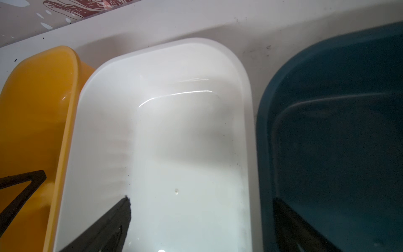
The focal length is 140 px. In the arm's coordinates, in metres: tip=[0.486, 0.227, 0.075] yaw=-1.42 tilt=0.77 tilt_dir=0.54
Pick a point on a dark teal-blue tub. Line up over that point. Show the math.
Dark teal-blue tub: at (338, 142)
Going straight down, the gripper lands at: (216, 189)
Error right in the image ≈ 0.105 m
Error up in the image ≈ 0.040 m
Image right, in the arm's axes = (cos(yaw), sin(yaw)) = (cos(-1.42), sin(-1.42)) = (0.150, -0.989)
Image up, in the arm's axes = (-sin(yaw), cos(yaw)) = (0.989, 0.150)
Move = error right · image right + error up · image up = 0.105 · (0.150, -0.989) + 0.040 · (0.989, 0.150) = (0.055, -0.098) m
Goal = tip + move = (0.486, 0.227) + (0.055, -0.098) = (0.541, 0.129) m
Length of the move = √(0.055² + (-0.098)²) = 0.112 m
Lined up already (within 0.02 m)? 0.112 ≥ 0.02, so no
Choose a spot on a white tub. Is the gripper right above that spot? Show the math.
White tub: at (174, 142)
Going straight down, the gripper lands at: (216, 189)
Error right in the image ≈ -0.048 m
Error up in the image ≈ 0.046 m
Image right, in the arm's axes = (cos(yaw), sin(yaw)) = (cos(-1.42), sin(-1.42)) = (0.150, -0.989)
Image up, in the arm's axes = (-sin(yaw), cos(yaw)) = (0.989, 0.150)
Move = error right · image right + error up · image up = -0.048 · (0.150, -0.989) + 0.046 · (0.989, 0.150) = (0.038, 0.054) m
Goal = tip + move = (0.486, 0.227) + (0.038, 0.054) = (0.524, 0.281) m
Length of the move = √(0.038² + 0.054²) = 0.066 m
Lined up (within 0.02 m)? 0.066 ≥ 0.02, so no
